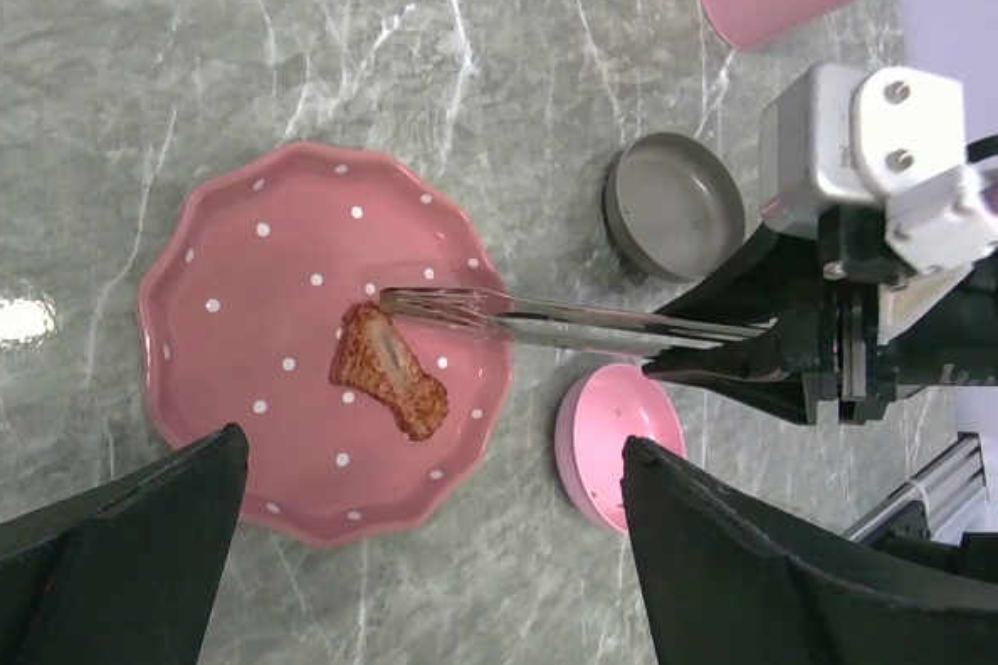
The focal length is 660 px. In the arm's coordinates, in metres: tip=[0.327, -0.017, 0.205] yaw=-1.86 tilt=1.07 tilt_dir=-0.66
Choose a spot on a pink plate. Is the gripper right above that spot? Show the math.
Pink plate: at (298, 235)
Going straight down, the gripper lands at: (223, 433)
Offset right in the picture ≈ 0.029 m
Offset up in the picture ≈ 0.097 m
Picture right, in the arm's axes = (cos(yaw), sin(yaw)) = (cos(-1.86), sin(-1.86)) = (-0.285, -0.958)
Picture up, in the arm's axes = (-sin(yaw), cos(yaw)) = (0.958, -0.285)
Move = offset right × picture right + offset up × picture up = 0.029 × (-0.285, -0.958) + 0.097 × (0.958, -0.285) = (0.085, -0.055) m
Target = tip + move = (0.327, -0.017) + (0.085, -0.055) = (0.412, -0.072) m
Length of the move = √(0.085² + (-0.055)²) = 0.101 m
Lined up (within 0.02 m)? 0.101 ≥ 0.02, so no
